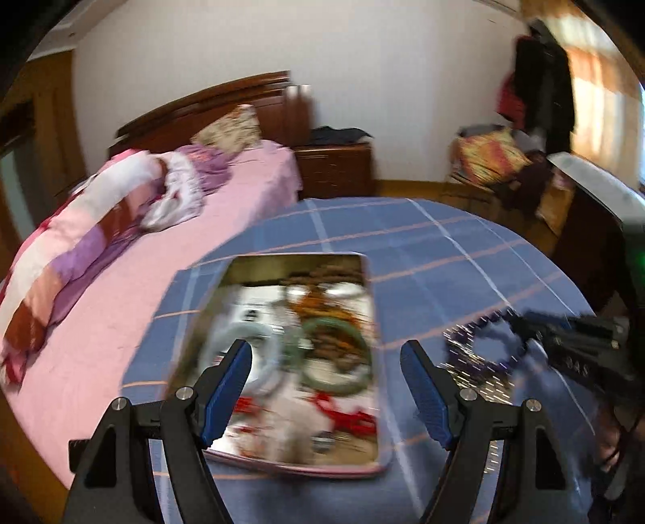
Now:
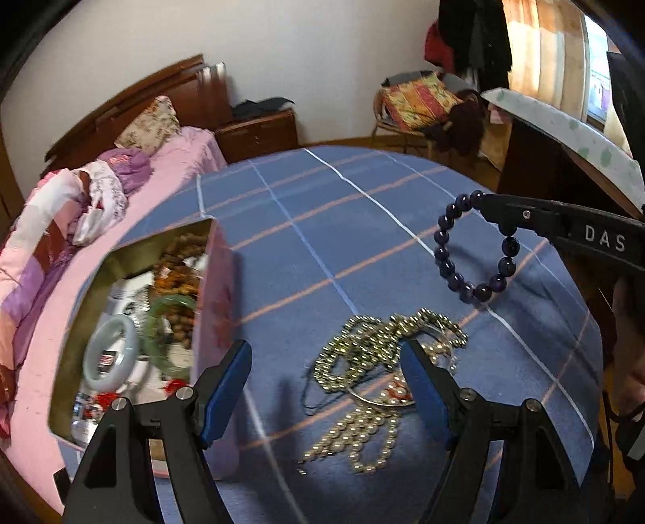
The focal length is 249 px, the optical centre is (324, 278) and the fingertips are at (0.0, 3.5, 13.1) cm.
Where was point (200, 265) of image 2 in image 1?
[336, 293]
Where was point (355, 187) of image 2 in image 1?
[459, 248]
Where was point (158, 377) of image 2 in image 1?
[294, 387]
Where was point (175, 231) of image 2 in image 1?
[322, 257]
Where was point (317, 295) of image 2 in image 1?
[439, 337]
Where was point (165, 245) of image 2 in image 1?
[308, 267]
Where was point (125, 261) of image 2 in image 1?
[250, 269]
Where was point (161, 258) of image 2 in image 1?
[293, 277]
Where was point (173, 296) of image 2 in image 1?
[330, 319]
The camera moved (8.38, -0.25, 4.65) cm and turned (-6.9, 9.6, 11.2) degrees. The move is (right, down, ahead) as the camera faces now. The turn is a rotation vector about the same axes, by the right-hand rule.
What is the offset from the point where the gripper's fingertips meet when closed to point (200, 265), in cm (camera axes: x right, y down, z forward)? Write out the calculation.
In image 1: (336, 293)
Lens distortion: too large to triangulate
Estimated depth ~ 21.2 cm
Right of the camera ~ -11.5 cm
Down from the camera ~ -1.2 cm
Offset = (right, down, depth) - fingertips = (-11.5, -1.2, 21.2) - (0.0, 3.5, 13.1) = (-11.5, -4.7, 8.1) cm
Would closing now pinch that exact spot? no
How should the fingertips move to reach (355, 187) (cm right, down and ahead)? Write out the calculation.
In image 1: (459, 248)
Lens distortion: too large to triangulate
Estimated depth ~ 28.6 cm
Right of the camera ~ 3.8 cm
Down from the camera ~ -11.1 cm
Offset = (right, down, depth) - fingertips = (3.8, -11.1, 28.6) - (0.0, 3.5, 13.1) = (3.8, -14.6, 15.5) cm
Would closing now pinch that exact spot? no
